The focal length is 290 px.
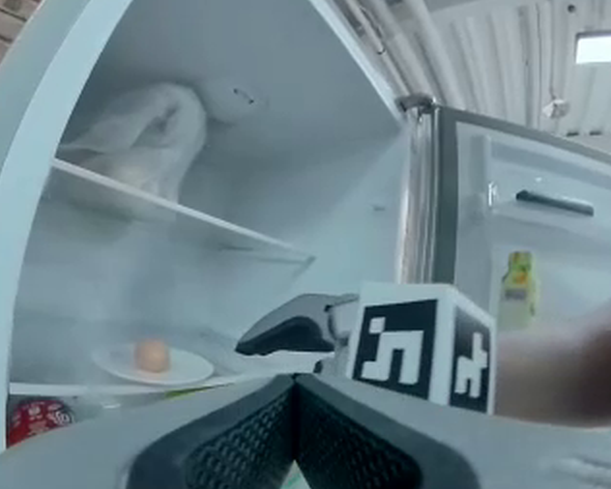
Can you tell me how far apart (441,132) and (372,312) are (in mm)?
390

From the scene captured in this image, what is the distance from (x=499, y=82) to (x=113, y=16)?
276.7 cm

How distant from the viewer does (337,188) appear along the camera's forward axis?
0.520 metres

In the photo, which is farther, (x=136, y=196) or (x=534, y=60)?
(x=534, y=60)

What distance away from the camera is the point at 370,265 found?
0.459 metres

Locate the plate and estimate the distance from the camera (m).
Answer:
(184, 368), 0.354 m

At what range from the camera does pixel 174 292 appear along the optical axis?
602 mm

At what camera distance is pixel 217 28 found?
0.942 feet

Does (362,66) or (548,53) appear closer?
(362,66)

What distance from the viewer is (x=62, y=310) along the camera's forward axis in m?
0.416

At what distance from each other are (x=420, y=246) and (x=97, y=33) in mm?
427

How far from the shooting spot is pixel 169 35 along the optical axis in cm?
29.4

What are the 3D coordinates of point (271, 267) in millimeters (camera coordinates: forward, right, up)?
(569, -67, -46)

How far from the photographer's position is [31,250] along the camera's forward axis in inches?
14.74

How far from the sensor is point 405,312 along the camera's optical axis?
14.8cm

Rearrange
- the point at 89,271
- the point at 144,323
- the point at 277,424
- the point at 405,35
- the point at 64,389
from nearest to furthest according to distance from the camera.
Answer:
the point at 277,424 → the point at 64,389 → the point at 89,271 → the point at 144,323 → the point at 405,35

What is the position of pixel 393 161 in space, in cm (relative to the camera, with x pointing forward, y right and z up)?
(46.9, 14.8, 14.0)

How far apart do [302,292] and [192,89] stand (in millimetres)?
379
